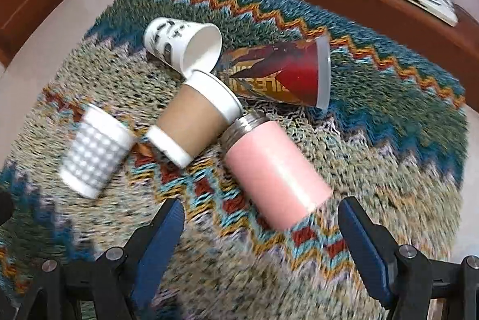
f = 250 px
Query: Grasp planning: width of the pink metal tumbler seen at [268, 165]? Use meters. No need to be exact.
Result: approximately 0.06 meters
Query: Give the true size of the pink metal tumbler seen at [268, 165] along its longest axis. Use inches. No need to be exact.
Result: approximately 4 inches
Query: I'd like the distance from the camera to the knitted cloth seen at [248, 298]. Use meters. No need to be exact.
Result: approximately 0.21 meters
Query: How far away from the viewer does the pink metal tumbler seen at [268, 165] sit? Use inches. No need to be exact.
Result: approximately 8 inches
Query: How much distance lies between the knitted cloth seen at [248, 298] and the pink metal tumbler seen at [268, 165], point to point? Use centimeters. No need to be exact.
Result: approximately 14 centimeters
